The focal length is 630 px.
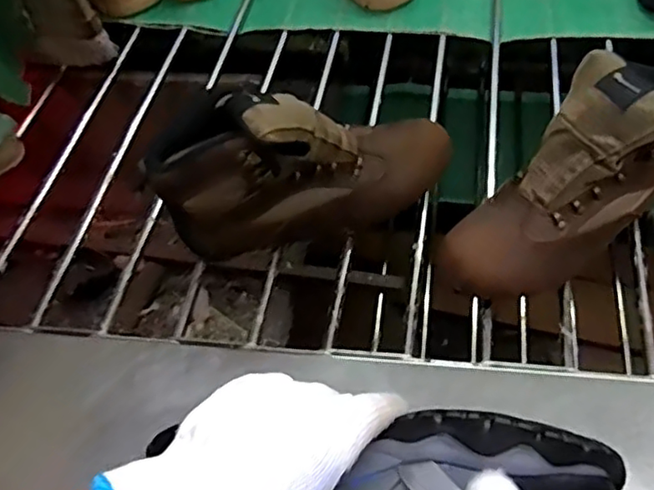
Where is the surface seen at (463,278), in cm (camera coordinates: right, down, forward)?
(11.9, 2.9, 53.3)

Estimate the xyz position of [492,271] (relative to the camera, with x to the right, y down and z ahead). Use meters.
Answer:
(0.144, 0.023, 0.536)

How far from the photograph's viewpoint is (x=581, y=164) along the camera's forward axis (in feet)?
1.67

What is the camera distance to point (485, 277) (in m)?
0.54

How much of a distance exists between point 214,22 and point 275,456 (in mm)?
714

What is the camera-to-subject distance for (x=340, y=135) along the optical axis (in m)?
0.58

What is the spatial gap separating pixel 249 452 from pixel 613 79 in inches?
15.77

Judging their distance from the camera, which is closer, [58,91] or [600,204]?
[600,204]

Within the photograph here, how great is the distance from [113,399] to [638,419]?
1.356 ft

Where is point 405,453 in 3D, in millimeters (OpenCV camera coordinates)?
(48, 125, 378)

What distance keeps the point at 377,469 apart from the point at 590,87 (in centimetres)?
35.0

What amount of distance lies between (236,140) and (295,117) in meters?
0.05

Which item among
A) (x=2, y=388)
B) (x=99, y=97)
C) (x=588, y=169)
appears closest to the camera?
(x=588, y=169)

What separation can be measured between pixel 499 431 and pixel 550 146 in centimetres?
27.3

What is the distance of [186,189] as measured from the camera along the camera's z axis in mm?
550

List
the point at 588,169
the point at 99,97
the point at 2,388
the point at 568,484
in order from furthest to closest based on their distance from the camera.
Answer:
the point at 99,97
the point at 2,388
the point at 588,169
the point at 568,484

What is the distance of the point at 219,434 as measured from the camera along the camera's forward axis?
360 mm

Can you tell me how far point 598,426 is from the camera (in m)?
0.46

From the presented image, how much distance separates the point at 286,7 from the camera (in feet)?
2.88

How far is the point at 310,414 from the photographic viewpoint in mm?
369

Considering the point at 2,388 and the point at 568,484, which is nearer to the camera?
the point at 568,484

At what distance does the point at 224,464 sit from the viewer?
345mm
